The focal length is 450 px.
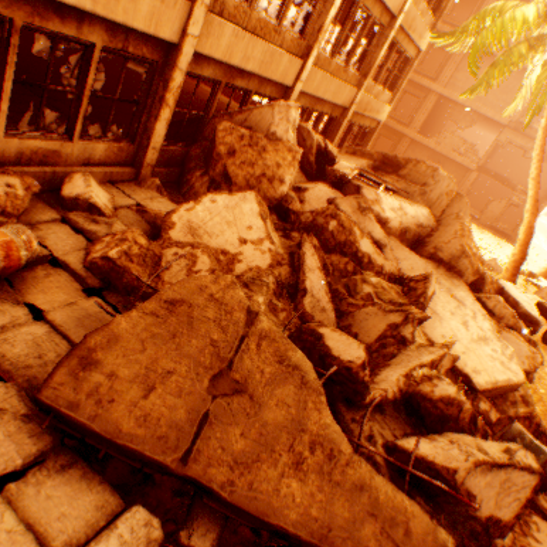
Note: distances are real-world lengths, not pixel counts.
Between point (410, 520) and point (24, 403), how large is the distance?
3541 millimetres

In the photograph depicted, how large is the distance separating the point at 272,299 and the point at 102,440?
11.6 feet

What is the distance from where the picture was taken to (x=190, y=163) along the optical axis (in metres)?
10.2

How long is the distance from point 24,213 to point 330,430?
5441mm

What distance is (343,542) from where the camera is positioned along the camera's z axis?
3613mm

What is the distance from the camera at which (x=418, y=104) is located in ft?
109

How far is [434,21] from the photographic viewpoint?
19.9 m

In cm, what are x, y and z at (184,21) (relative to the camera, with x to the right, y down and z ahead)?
(-157, -433, 809)

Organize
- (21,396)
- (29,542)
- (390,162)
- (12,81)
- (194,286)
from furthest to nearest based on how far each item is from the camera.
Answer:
(390,162)
(12,81)
(194,286)
(21,396)
(29,542)

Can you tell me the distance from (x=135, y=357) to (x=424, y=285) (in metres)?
6.32

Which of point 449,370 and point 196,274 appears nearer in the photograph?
point 196,274

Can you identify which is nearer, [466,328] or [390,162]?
[466,328]

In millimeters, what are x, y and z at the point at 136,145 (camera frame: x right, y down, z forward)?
(-2726, -2501, 8924)

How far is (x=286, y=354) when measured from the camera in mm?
4549

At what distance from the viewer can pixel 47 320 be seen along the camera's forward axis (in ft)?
16.5

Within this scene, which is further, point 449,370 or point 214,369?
point 449,370

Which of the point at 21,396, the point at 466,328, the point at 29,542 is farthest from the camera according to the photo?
the point at 466,328

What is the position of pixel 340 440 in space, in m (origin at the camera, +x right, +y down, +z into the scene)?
(0.61, 1.55, 4.16)

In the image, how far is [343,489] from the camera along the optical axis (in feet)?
12.7

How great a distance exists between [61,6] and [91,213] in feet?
9.34

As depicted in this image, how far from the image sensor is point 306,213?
27.3 feet

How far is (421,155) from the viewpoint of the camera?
33816 millimetres

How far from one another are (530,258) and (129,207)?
29.9m
